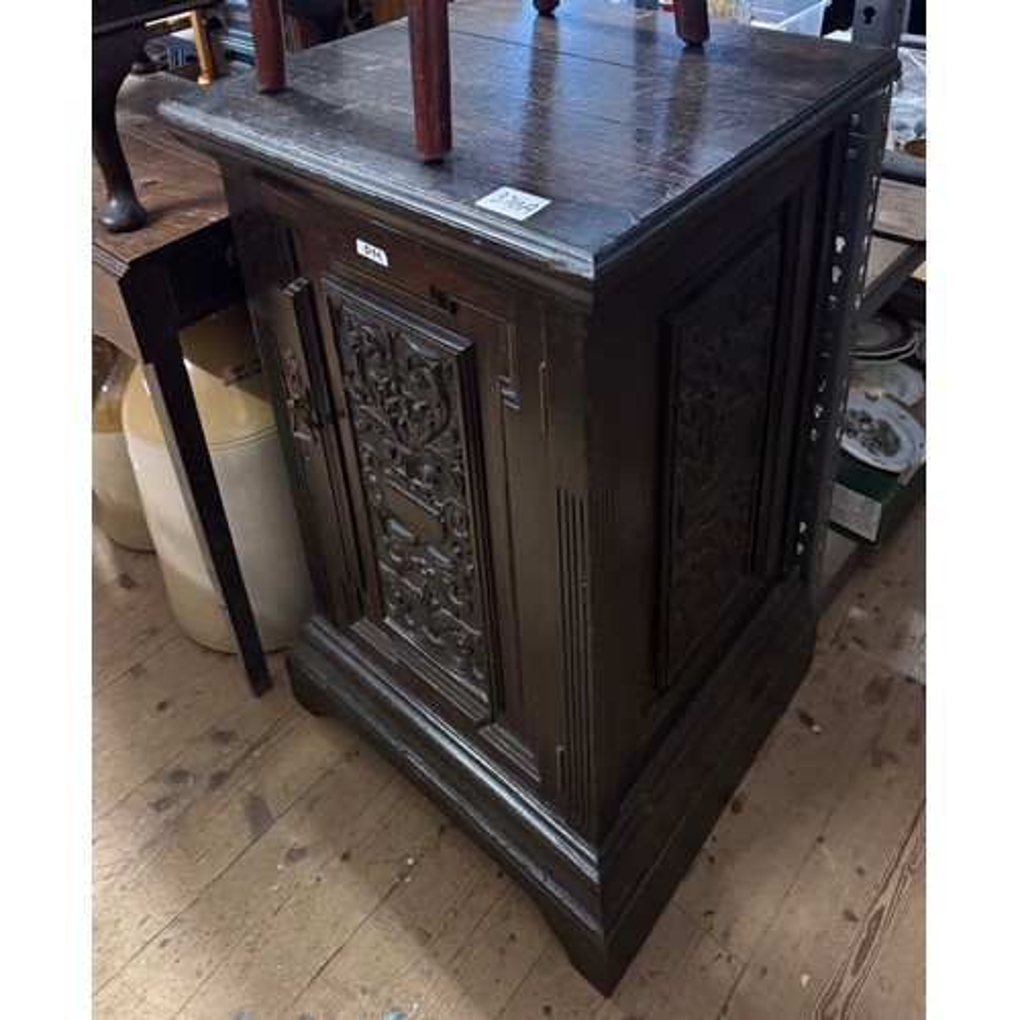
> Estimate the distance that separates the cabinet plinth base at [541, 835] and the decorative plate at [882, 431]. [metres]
1.02 meters
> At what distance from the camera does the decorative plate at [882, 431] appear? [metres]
2.59 meters
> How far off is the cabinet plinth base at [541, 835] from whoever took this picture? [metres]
2.01 meters
